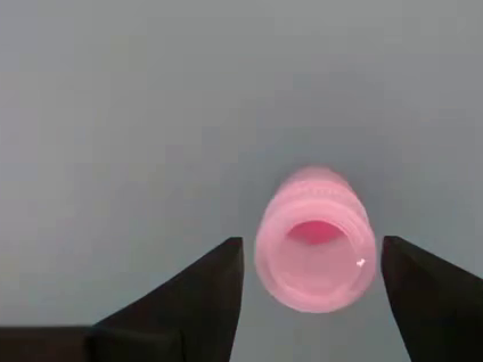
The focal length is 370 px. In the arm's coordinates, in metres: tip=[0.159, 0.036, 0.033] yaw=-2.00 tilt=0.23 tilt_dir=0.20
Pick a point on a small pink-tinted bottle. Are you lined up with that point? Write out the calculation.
Small pink-tinted bottle: pixel (293, 265)
Going straight down, the gripper lands at: (311, 251)
Error right in the picture ≈ -0.004 m
Error up in the picture ≈ 0.001 m
Picture right, in the arm's axes = (cos(yaw), sin(yaw)) = (cos(-2.00), sin(-2.00)) = (-0.416, -0.909)
Picture up, in the arm's axes = (-sin(yaw), cos(yaw)) = (0.909, -0.416)
Move = error right × picture right + error up × picture up = -0.004 × (-0.416, -0.909) + 0.001 × (0.909, -0.416) = (0.003, 0.003) m
Target = tip + move = (0.159, 0.036) + (0.003, 0.003) = (0.162, 0.039) m
Distance to move = √(0.003² + 0.003²) = 0.004 m
Lined up (within 0.02 m)? 0.004 < 0.02, so yes
